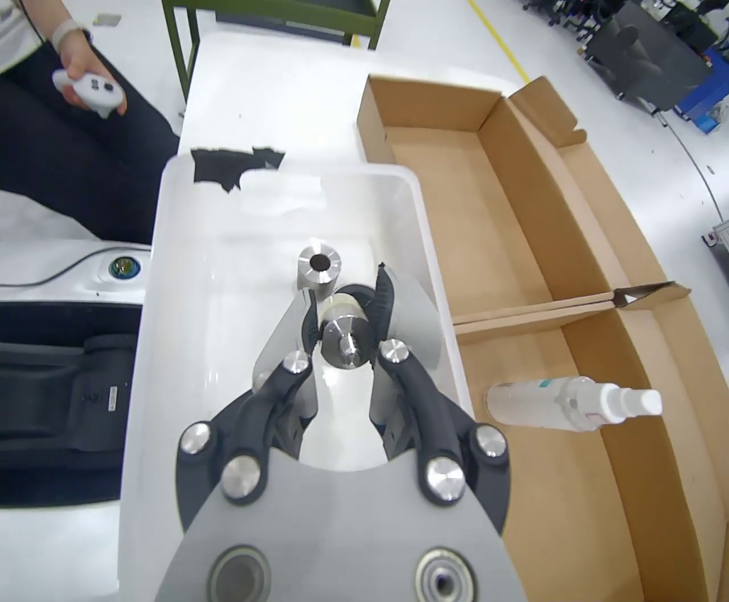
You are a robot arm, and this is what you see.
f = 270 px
> Which of the two, the spot at pixel (564,33) or the spot at pixel (220,299), is further from the camera? Tell me briefly.
Looks like the spot at pixel (564,33).
> If you stretched a string from the silver bushing at (318,268) straight to the spot at pixel (564,33), how long would it be? Tell me briefly.
Best guess: 444.0 cm.
> The spot at pixel (109,56) closer than the silver bushing at (318,268)? (yes/no)
No.
> Estimate the real-world distance between the spot at pixel (220,299) and the spot at pixel (296,187). Tell me briefly.
Straight line: 12.6 cm.
> Is the spot at pixel (296,187) more in the foreground than the spot at pixel (513,281)? (yes/no)
Yes.
